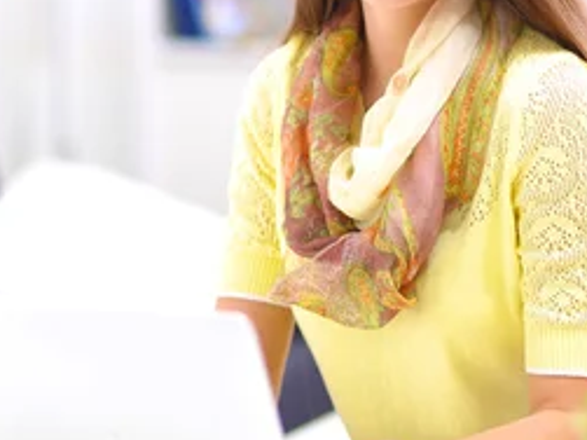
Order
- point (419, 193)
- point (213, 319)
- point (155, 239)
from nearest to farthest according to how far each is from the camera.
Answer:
point (213, 319), point (419, 193), point (155, 239)

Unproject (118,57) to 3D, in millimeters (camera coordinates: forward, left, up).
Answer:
(5069, 401, 372)

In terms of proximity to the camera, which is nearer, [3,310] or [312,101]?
[3,310]

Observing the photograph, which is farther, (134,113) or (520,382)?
(134,113)

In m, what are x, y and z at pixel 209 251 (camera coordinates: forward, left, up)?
(3.92, 0.15, -0.06)

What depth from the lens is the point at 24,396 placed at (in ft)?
4.75

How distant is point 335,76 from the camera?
197 cm

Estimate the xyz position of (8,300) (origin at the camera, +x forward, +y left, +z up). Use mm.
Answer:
(1428, 184, -52)

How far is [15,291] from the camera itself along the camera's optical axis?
3769 mm

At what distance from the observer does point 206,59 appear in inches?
192

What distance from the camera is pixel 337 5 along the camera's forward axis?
2.03 meters

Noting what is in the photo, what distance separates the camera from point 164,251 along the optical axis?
12.9ft

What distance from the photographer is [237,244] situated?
2051 mm

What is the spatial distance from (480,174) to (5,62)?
324cm

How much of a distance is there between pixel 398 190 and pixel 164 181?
3120 millimetres

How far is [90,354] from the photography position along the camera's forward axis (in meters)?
1.40

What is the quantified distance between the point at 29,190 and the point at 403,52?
7.17 feet

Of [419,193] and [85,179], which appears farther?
[85,179]

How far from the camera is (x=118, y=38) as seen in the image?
5.08 metres

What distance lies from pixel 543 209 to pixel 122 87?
328cm

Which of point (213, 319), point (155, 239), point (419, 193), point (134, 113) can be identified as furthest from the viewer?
point (134, 113)

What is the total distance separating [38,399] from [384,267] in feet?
1.56

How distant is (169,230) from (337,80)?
2.04 metres
